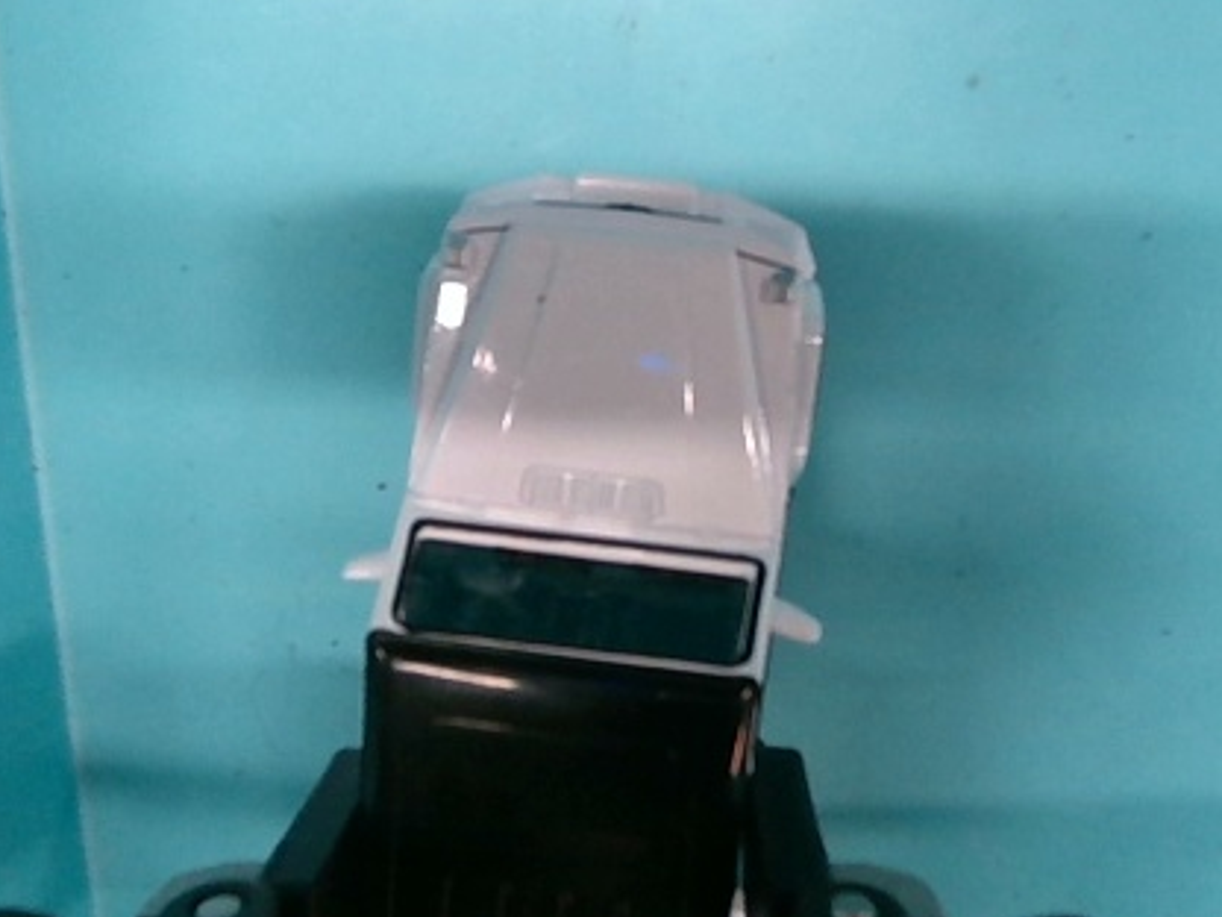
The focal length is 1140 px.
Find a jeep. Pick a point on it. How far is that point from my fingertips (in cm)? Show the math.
Where the fingertips would meet: pixel (572, 815), depth: about 16.4 cm
Jeep: pixel (586, 577), depth: about 12.8 cm
Forward = object depth - fingertip depth = 12.8 - 16.4 = -3.6 cm
Right of the fingertips: about 0.4 cm
Down from the fingertips: about -4.0 cm
Straight-line distance = sqrt(forward^2 + right^2 + down^2) = sqrt((-3.6)^2 + 0.4^2 + (-4.0)^2) = 5.4 cm
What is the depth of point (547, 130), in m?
0.17
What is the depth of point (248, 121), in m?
0.17
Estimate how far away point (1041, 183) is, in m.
0.17
